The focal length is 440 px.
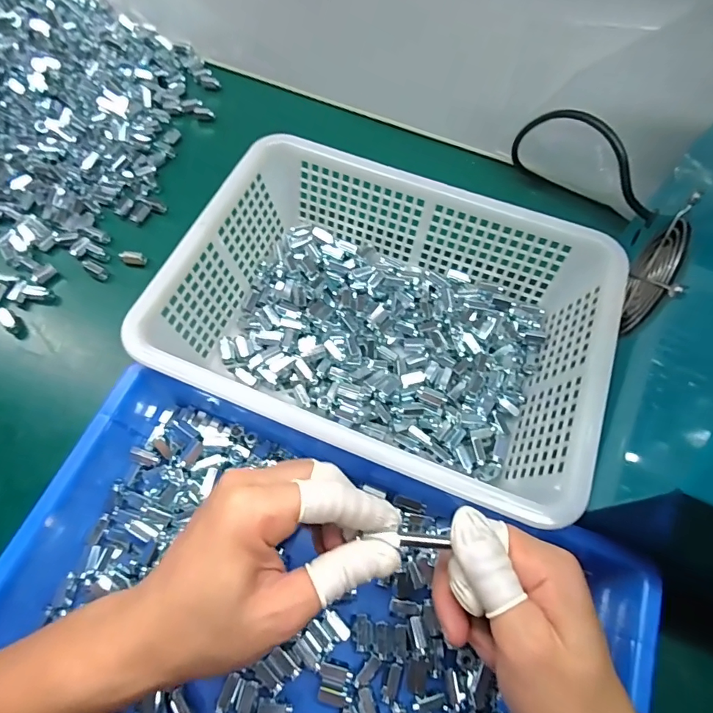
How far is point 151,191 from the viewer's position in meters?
0.46

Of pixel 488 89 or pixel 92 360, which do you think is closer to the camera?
pixel 92 360

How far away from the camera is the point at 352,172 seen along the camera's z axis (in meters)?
0.38

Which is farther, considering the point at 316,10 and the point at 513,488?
the point at 316,10

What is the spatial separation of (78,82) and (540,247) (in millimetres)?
525

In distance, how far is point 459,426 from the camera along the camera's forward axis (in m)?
0.36

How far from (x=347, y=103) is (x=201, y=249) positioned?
331 mm

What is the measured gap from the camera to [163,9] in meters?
0.53

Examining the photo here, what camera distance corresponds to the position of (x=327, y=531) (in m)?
0.23

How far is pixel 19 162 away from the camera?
45.1 centimetres

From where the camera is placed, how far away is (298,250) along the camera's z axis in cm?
41.8

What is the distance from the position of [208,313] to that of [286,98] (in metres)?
0.35

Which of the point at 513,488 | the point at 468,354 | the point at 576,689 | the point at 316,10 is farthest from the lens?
the point at 316,10

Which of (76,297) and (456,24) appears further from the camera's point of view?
(456,24)

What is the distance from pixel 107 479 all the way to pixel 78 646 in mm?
152

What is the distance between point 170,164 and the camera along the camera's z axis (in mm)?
478

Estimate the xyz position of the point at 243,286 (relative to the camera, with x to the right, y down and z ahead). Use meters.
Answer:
(-0.102, -0.063, 0.396)

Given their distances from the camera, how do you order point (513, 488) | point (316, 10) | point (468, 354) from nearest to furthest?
1. point (513, 488)
2. point (468, 354)
3. point (316, 10)

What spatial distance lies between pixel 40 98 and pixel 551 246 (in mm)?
562

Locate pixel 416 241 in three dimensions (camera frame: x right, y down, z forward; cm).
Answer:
(5.5, -10.5, 40.4)

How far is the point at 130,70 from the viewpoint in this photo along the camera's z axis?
0.51 meters

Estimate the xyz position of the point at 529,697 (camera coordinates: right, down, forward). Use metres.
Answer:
(0.070, 0.137, 0.178)

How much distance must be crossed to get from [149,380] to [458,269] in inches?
10.93
